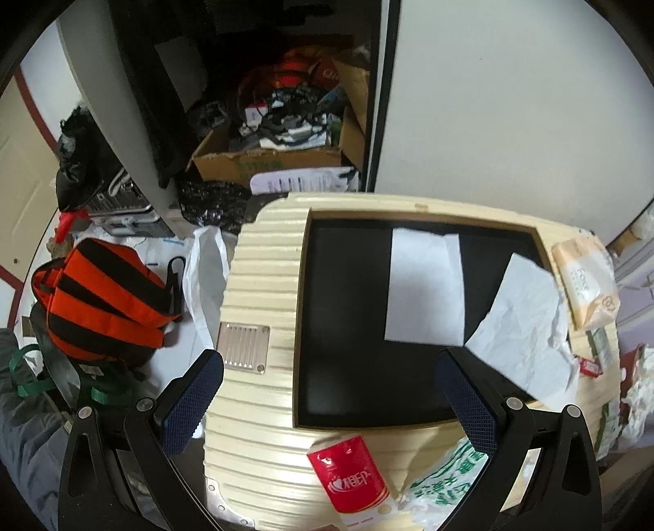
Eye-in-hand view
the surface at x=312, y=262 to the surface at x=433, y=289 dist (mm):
136
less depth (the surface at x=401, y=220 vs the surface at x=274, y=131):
surface at x=401, y=220
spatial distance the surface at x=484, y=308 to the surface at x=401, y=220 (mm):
141
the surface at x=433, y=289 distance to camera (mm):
254
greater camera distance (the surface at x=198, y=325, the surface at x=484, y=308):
surface at x=198, y=325
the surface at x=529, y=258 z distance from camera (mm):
268
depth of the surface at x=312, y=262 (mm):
274
